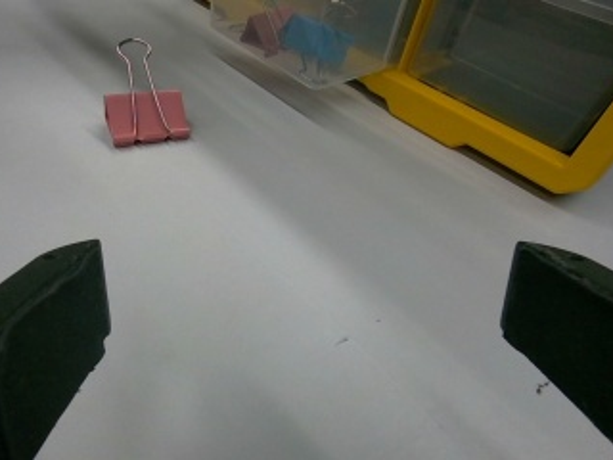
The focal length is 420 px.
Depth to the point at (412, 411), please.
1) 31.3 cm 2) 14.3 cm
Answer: 2
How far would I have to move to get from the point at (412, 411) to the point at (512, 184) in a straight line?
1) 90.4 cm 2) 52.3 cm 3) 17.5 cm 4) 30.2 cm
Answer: 3
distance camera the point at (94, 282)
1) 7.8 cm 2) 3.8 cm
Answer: 1
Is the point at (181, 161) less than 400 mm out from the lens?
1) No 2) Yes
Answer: 2
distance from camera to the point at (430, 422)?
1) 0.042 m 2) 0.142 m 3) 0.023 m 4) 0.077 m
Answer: 2
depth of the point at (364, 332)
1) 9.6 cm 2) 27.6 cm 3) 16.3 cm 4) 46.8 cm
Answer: 3
